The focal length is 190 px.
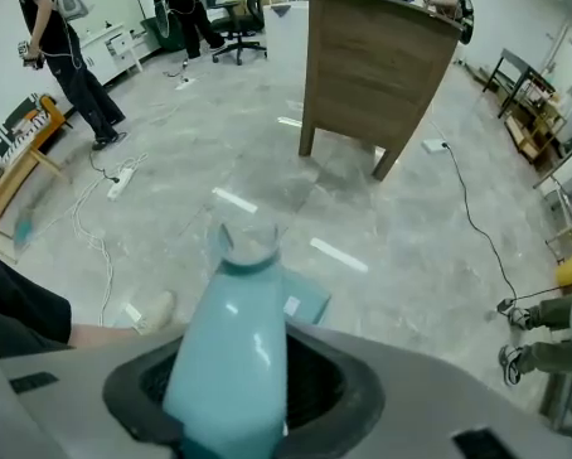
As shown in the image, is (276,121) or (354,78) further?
(276,121)

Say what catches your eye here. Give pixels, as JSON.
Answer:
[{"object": "pan", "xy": [303, 304]}, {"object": "wooden desk", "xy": [381, 62]}]

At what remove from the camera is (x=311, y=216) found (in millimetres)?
855

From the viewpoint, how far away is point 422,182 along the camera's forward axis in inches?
38.88

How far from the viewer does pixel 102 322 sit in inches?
22.70

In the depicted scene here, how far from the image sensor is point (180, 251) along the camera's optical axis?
2.464 feet

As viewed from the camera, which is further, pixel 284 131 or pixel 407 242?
pixel 284 131

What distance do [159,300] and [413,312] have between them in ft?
3.385

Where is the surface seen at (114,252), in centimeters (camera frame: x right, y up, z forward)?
(-85.4, -12.5, 71.5)

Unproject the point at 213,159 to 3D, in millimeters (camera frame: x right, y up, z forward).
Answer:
(-399, 399, 979)

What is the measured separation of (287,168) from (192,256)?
63.9cm

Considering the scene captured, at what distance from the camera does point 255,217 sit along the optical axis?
83.7 centimetres

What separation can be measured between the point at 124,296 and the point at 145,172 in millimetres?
741

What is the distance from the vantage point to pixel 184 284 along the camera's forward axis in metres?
0.695

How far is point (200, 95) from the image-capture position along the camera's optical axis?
1303mm

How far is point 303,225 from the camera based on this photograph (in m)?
0.834

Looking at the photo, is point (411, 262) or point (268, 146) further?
point (268, 146)

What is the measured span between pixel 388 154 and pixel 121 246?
1.357m
